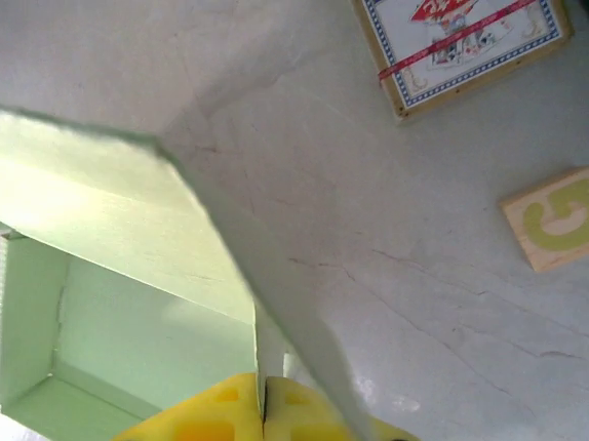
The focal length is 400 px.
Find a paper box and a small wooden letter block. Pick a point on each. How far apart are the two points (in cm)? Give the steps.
Paper box: at (83, 325), depth: about 24.0 cm
Small wooden letter block: at (546, 215), depth: about 14.6 cm
Gap in the image plane: about 21.8 cm
Depth gap = 24.0 - 14.6 = 9.4 cm
Distance = sqrt(gap in the image plane^2 + depth gap^2) = sqrt(21.8^2 + 9.4^2) = 23.7 cm
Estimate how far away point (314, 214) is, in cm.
18.8
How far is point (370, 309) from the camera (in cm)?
18.8
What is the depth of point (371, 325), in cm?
18.9
